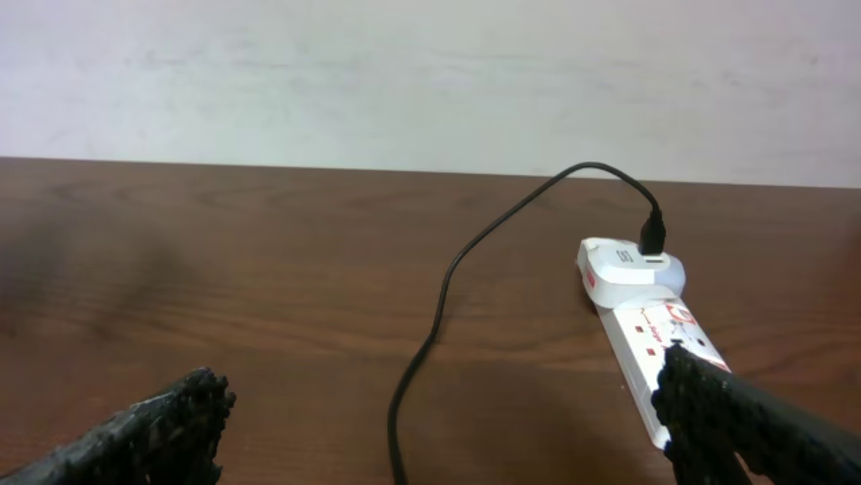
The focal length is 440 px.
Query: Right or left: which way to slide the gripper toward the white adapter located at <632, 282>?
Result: Going by the photo, right.
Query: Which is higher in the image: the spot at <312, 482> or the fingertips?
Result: In the image, the fingertips appear higher than the spot at <312, 482>.
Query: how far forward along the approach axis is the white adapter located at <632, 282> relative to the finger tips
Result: 20.9 centimeters from the fingertips.
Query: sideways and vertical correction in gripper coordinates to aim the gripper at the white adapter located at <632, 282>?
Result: Move the gripper 15.1 centimeters to the right and 9.0 centimeters down.
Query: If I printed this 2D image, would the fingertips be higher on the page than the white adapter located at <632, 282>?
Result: No.
